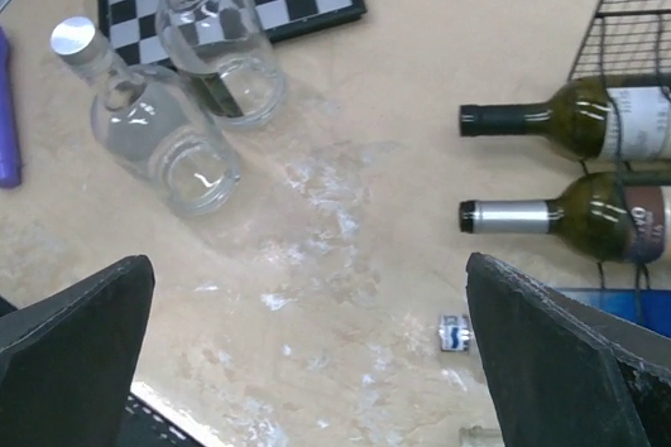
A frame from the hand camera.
[request] I'm aiming for the small blue-and-white cap at <454, 333>: left or right from here?
[reply] Right.
[request] From where this photo was taken, how far away is the small blue-and-white cap at <454, 333>?
[reply] 417 millimeters.
